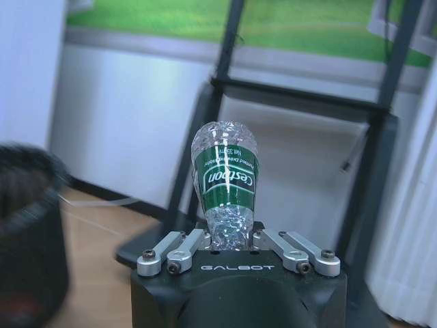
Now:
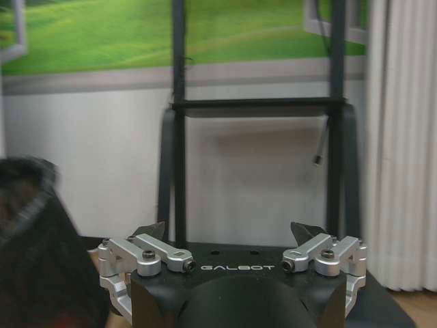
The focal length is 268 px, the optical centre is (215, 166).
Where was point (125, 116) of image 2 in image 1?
[168, 84]
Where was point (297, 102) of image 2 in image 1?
[338, 101]
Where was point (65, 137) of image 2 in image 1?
[109, 92]
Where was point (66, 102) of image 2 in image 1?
[117, 60]
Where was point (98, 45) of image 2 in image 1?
[157, 10]
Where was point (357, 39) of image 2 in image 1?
[424, 50]
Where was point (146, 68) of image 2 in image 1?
[197, 41]
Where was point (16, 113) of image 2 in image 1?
[71, 62]
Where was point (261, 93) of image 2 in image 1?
[305, 87]
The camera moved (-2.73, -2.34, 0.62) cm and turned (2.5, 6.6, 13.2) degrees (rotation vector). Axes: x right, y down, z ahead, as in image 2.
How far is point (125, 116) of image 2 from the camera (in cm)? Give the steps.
Match in image 1: (168, 84)
Lens distortion: small
With the camera's turn undone = (168, 84) rotated by (-2.5, -6.6, -13.2) degrees = (120, 111)
Parallax in x = 120 - 125 = -5 px, too small to triangulate
Depth ≈ 110.2 cm
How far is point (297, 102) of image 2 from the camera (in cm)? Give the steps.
Match in image 1: (338, 101)
Lens distortion: small
With the camera's turn undone = (338, 101) rotated by (-2.5, -6.6, -13.2) degrees = (286, 94)
Parallax in x = 286 - 297 = -11 px
Pixels from centre = 286 - 215 = 71 px
Depth = (focal length * move right - pixels from centre * move ahead) / parallax = (268 * (-2.73) - 71 * 0.62) / (-11) = (-731.64 - 44.02) / (-11) = -775.66 / (-11) = 70.5 cm
